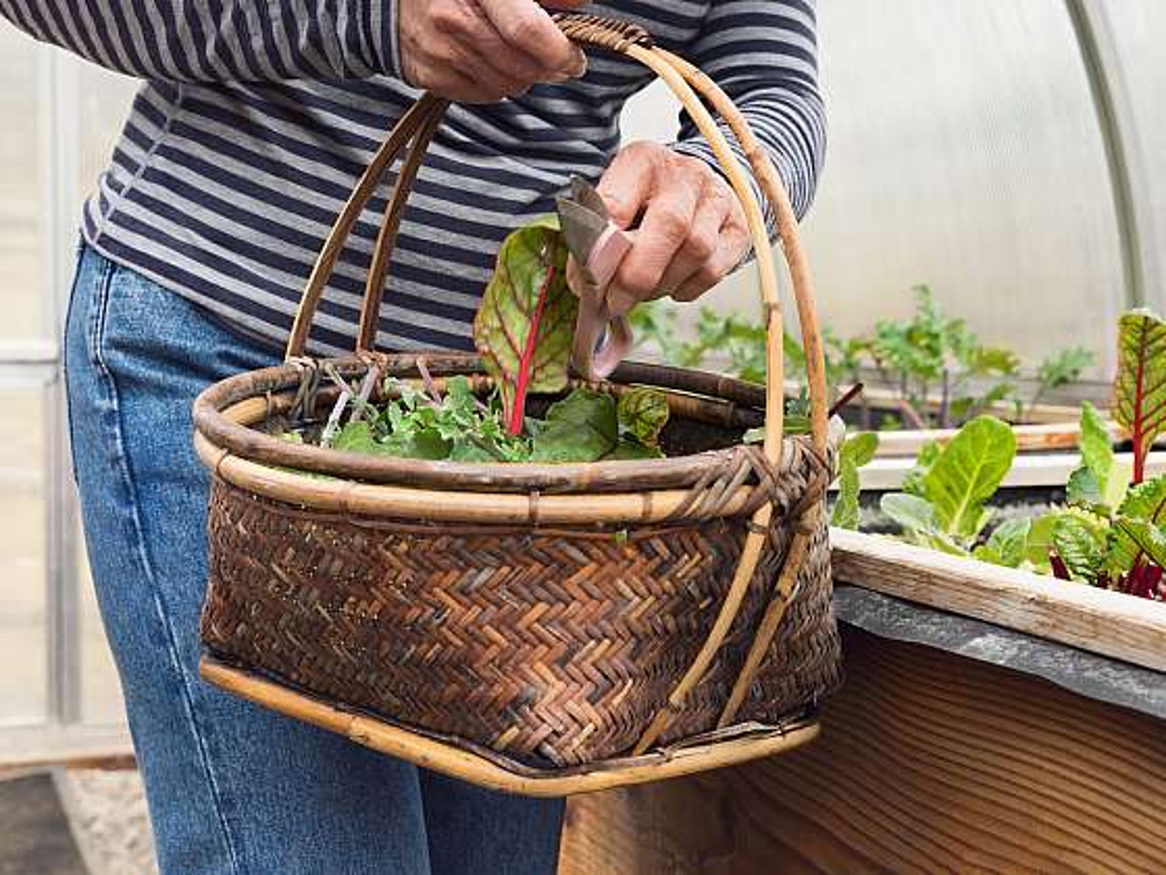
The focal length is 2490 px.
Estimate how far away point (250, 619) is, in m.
1.59
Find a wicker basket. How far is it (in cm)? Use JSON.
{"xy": [531, 546], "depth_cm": 148.5}
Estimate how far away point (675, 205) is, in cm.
156.8
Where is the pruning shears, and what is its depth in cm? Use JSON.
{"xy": [594, 280], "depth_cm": 157.6}
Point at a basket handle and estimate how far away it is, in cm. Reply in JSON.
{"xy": [769, 294], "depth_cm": 150.6}
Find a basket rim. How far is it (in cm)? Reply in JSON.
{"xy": [494, 478], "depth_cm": 145.9}
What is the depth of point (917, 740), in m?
1.86
